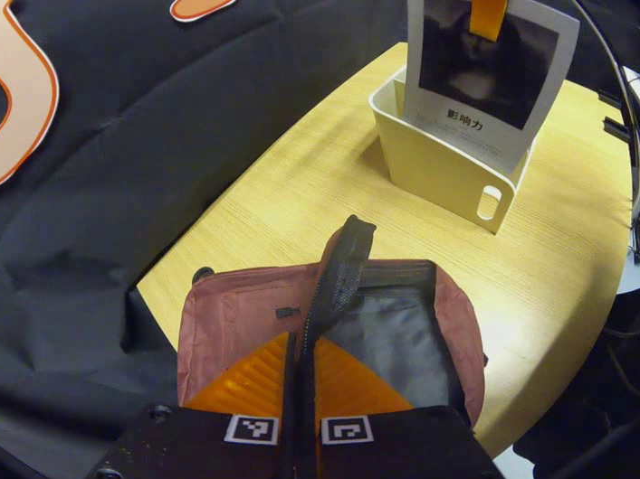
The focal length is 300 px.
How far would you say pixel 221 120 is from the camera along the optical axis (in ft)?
1.542

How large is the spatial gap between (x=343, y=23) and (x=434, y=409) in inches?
30.22

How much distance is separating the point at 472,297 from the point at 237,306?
351 millimetres

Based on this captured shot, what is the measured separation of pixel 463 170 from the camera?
1.153ft

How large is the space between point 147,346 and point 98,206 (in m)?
0.329

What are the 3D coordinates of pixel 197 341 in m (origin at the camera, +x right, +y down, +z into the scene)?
(-0.167, 0.165, 0.357)

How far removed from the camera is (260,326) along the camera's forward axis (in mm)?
366

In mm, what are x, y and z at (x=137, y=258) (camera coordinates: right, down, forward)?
(-378, 52, 515)

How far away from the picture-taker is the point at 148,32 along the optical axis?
9.44 inches

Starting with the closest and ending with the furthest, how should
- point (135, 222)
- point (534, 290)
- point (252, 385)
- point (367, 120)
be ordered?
point (252, 385) → point (534, 290) → point (135, 222) → point (367, 120)

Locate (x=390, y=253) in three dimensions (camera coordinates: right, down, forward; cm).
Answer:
(11.7, 2.7, 46.8)

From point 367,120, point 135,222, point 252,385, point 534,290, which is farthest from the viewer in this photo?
point 367,120

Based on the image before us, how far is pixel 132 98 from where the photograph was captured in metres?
0.305

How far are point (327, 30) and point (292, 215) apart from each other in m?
0.484

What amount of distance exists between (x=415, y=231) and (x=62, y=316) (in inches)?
27.29

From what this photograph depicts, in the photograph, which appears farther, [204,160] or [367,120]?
[367,120]

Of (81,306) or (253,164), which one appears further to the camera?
(253,164)

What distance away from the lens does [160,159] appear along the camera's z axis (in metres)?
0.422

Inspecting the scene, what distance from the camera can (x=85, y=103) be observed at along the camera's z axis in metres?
0.251

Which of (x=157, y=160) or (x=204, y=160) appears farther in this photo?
(x=204, y=160)

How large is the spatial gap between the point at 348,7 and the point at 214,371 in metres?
0.852

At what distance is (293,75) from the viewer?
1.727 feet

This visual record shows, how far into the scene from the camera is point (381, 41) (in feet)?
2.193
